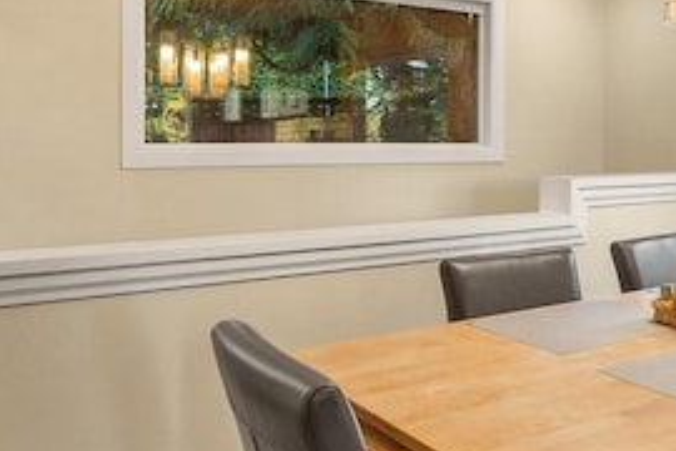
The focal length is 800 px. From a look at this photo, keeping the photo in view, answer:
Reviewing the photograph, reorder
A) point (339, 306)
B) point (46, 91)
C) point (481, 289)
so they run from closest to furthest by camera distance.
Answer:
1. point (481, 289)
2. point (339, 306)
3. point (46, 91)

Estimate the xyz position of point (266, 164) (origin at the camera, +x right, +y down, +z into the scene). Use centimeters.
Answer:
(-30, -29, 382)

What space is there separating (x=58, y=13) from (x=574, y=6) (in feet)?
8.90

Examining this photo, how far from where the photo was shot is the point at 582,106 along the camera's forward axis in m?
4.55

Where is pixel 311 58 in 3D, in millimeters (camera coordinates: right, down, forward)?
(-113, -818, 3969)

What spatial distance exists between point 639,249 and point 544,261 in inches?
15.7

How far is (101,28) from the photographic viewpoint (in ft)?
11.3

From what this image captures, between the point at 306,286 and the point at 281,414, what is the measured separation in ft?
4.82

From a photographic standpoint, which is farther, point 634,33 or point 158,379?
point 634,33

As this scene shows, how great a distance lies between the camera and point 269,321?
8.63 feet

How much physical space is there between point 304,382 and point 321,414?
53 millimetres

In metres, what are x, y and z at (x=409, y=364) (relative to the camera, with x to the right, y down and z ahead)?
(0.16, 0.29, 1.72)

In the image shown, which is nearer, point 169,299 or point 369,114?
point 169,299

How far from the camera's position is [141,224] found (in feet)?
11.8

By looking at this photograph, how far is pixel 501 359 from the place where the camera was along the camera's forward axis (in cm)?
171

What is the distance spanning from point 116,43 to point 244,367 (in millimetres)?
2486

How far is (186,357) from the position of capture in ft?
8.34

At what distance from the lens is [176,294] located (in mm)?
2513

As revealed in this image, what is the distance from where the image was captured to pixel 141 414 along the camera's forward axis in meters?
2.52

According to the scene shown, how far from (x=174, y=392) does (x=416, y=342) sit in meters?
0.94

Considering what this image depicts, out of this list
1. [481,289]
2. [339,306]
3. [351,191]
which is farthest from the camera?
[351,191]

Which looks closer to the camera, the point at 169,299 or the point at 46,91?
the point at 169,299

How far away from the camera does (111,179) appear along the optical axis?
352cm
